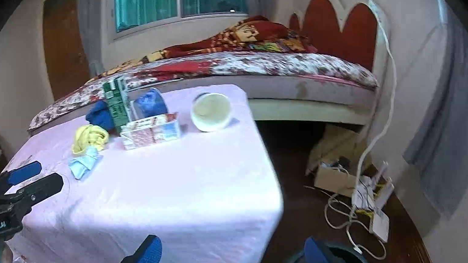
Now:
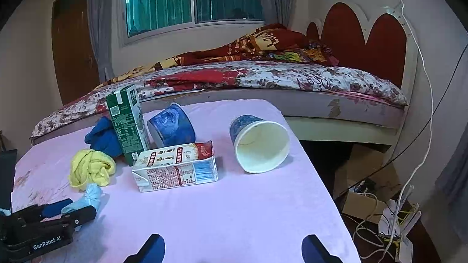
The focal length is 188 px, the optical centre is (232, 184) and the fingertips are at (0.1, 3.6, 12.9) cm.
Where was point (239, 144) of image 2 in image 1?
[195, 111]
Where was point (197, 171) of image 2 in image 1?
[165, 131]
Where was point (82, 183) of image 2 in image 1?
[83, 149]
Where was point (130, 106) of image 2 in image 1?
[120, 91]
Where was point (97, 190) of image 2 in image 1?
[95, 151]
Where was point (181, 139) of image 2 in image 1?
[157, 112]
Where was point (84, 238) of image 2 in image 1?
[83, 184]
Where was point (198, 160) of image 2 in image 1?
[166, 123]
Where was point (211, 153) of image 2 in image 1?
[175, 118]
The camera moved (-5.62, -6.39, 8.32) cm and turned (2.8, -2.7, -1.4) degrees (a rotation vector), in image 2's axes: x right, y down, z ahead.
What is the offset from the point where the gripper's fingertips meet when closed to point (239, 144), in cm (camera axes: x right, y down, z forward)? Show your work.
Same point in image 1: (195, 111)
Lens distortion: too large to triangulate
Depth by eye: about 23.5 cm
Right of the camera = (x - centre x) * depth / focal length = (239 - 232) * 23.5 / 188 = 0.9 cm
Down from the camera = (y - centre y) * depth / focal length = (144 - 184) * 23.5 / 188 = -5.0 cm
Offset = (right, down, depth) - fingertips = (0.9, -5.0, 23.5) - (0.1, 3.6, 12.9) = (0.8, -8.6, 10.6) cm
Is that point where the fingertips would close? no
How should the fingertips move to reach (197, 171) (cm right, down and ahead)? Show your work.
Same point in image 1: (165, 131)
Lens distortion: too large to triangulate
Depth by eye: about 23.1 cm
Right of the camera = (x - centre x) * depth / focal length = (197 - 232) * 23.1 / 188 = -4.3 cm
Down from the camera = (y - centre y) * depth / focal length = (171 - 184) * 23.1 / 188 = -1.6 cm
Offset = (right, down, depth) - fingertips = (-4.3, -1.6, 23.1) - (0.1, 3.6, 12.9) = (-4.4, -5.2, 10.2) cm
Is that point where the fingertips would close? no
